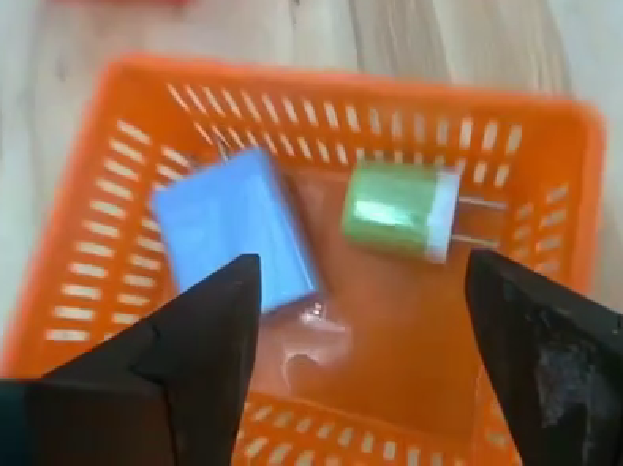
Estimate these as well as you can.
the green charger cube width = 3 centimeters
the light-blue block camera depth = 17 centimeters
